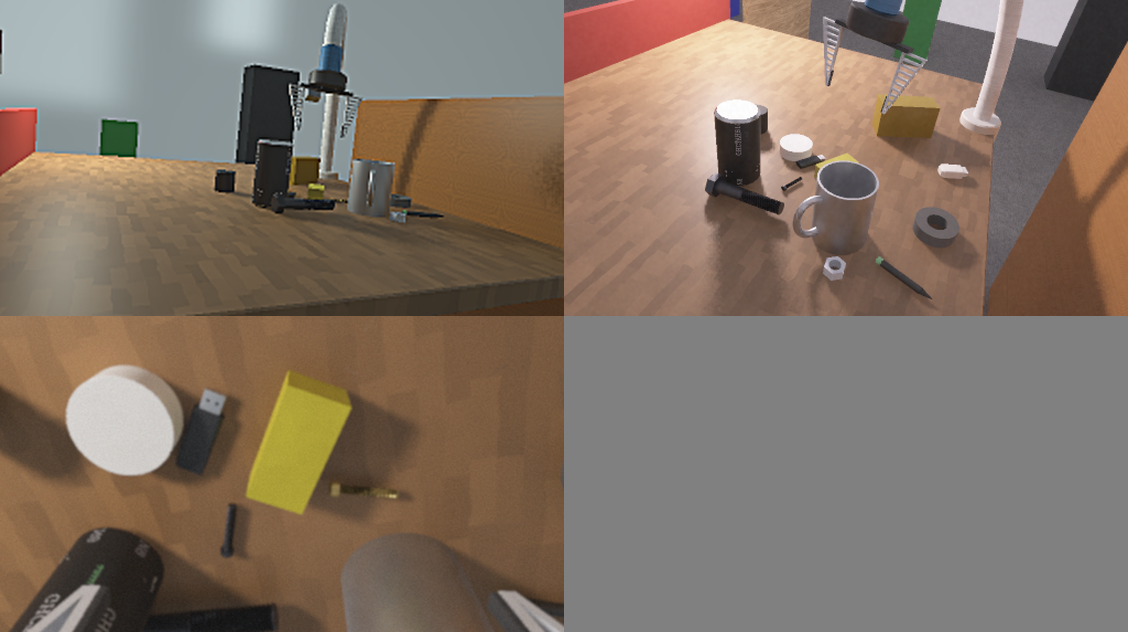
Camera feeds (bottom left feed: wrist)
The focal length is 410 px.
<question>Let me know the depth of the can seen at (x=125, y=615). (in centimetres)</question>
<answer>~23.4cm</answer>
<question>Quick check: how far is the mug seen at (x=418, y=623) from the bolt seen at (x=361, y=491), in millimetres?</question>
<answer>~77mm</answer>
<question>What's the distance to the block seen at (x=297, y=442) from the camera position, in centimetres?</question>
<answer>~21.3cm</answer>
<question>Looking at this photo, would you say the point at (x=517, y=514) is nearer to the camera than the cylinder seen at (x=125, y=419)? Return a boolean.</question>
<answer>false</answer>
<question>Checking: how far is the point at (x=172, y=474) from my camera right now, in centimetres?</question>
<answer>~25.7cm</answer>
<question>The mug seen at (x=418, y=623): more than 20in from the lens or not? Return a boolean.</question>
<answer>false</answer>
